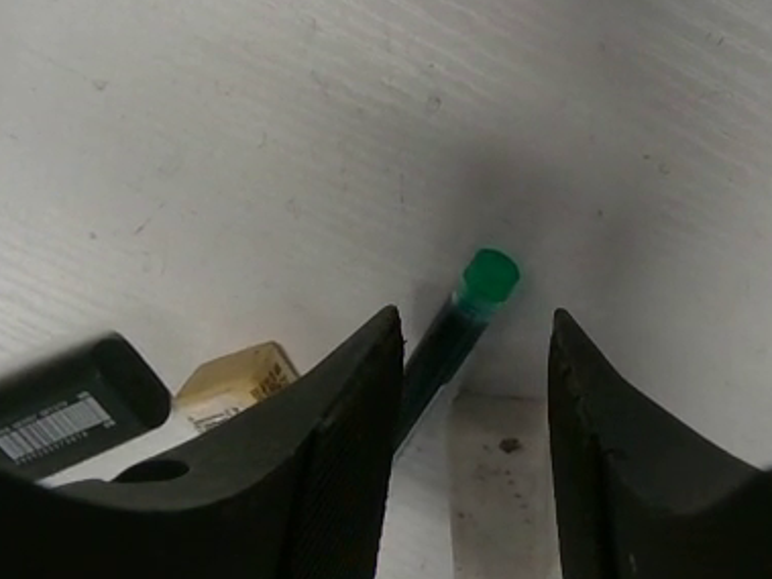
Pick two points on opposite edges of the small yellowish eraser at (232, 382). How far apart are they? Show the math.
Actual size ≈ 2.5 cm
Opposite edges: (179, 411), (283, 355)
Size in pixels = √((283 − 179)² + (411 − 355)²) = 118 px
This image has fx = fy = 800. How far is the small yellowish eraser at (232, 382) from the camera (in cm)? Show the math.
Distance from the camera = focal length × actual size ÷ size in pixels = 800 × 2.5 ÷ 118 = 16.9 cm
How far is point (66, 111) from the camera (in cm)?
15.3
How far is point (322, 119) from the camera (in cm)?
14.4
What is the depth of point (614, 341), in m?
0.16
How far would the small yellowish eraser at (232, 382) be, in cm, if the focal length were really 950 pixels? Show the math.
Distance from the camera = focal length × actual size ÷ size in pixels = 950 × 2.5 ÷ 118 = 20.1 cm
